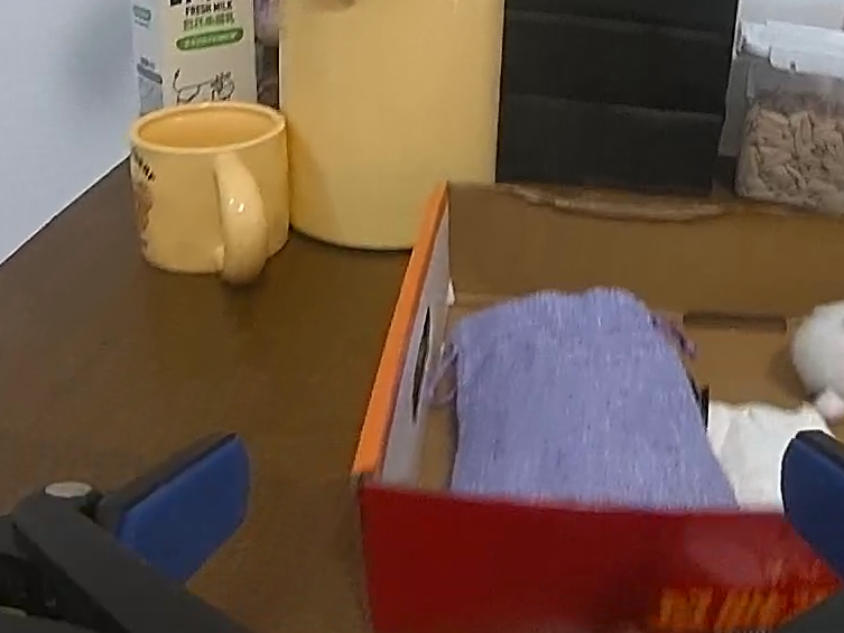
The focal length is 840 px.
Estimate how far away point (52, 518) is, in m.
0.083
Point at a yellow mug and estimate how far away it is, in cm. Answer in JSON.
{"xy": [207, 168], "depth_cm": 43.1}
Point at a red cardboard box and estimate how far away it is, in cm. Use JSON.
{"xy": [456, 568], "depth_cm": 22.7}
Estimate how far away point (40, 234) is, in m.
0.492
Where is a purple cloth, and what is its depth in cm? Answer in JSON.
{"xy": [575, 401], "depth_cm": 30.9}
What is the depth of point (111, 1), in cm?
70.1
